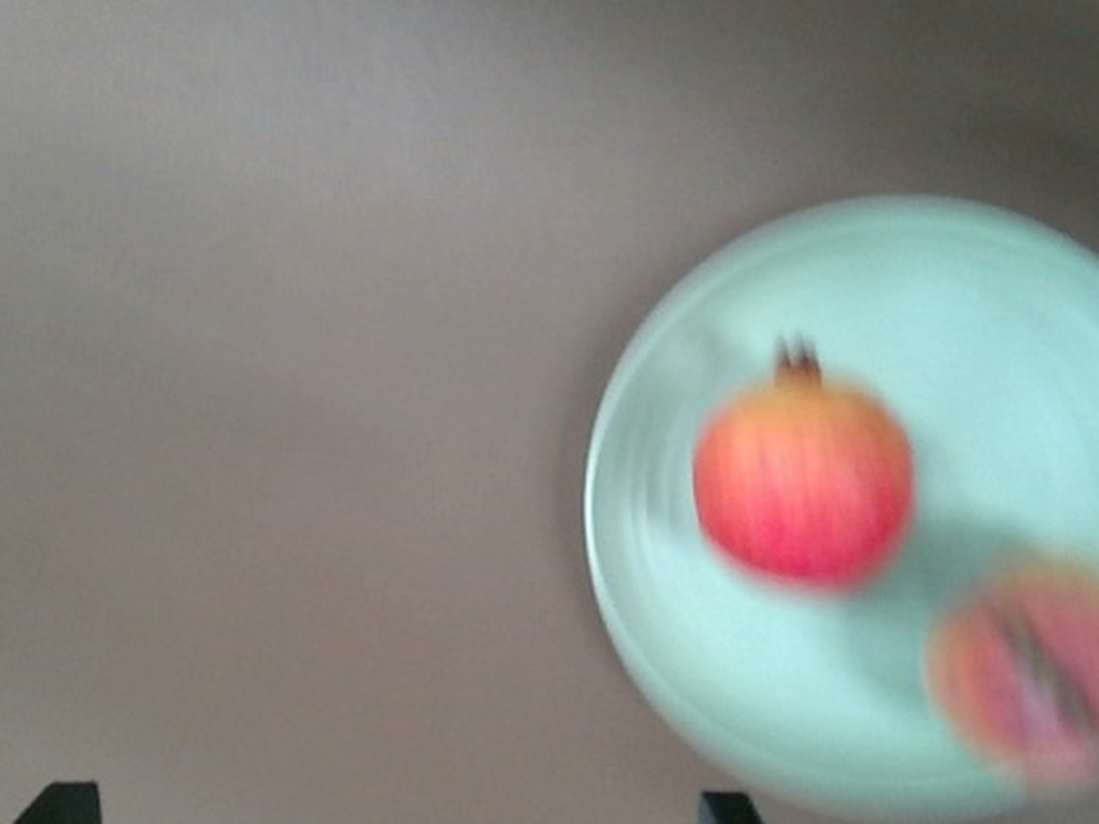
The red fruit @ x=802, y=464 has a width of 7.1cm.
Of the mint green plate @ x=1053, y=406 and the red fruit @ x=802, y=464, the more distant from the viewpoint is the mint green plate.
